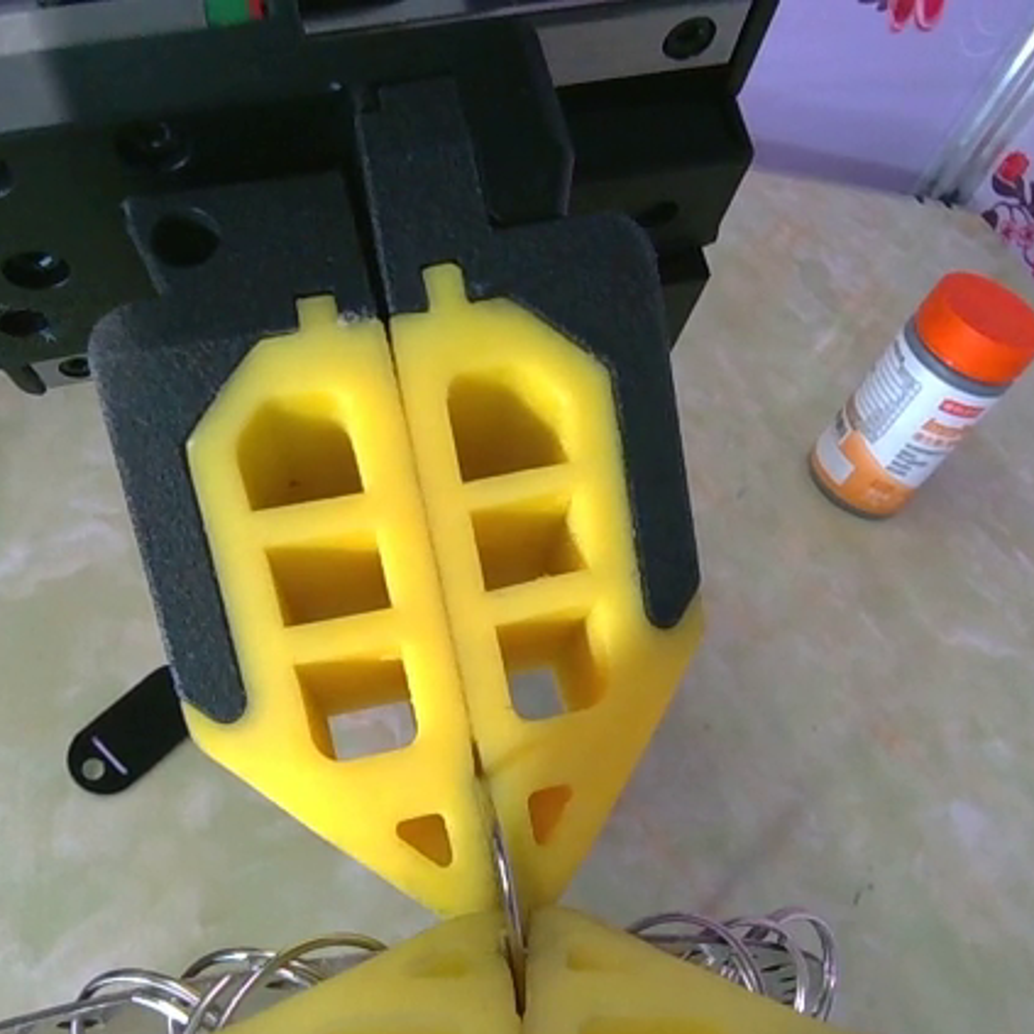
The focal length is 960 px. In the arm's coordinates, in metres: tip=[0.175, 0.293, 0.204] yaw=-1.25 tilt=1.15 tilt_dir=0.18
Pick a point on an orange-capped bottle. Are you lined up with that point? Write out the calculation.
Orange-capped bottle: at (925, 389)
Spot straight below the gripper: below the picture
Offset right in the picture ≈ 0.222 m
Offset up in the picture ≈ 0.293 m
Picture right, in the arm's axes = (cos(yaw), sin(yaw)) = (cos(-1.25), sin(-1.25)) = (0.315, -0.949)
Picture up, in the arm's axes = (-sin(yaw), cos(yaw)) = (0.949, 0.315)
Move = offset right × picture right + offset up × picture up = 0.222 × (0.315, -0.949) + 0.293 × (0.949, 0.315) = (0.348, -0.118) m
Target = tip + move = (0.175, 0.293) + (0.348, -0.118) = (0.523, 0.175) m
Distance to move = √(0.348² + (-0.118)²) = 0.367 m
Lined up (within 0.02 m)? 0.367 ≥ 0.02, so no
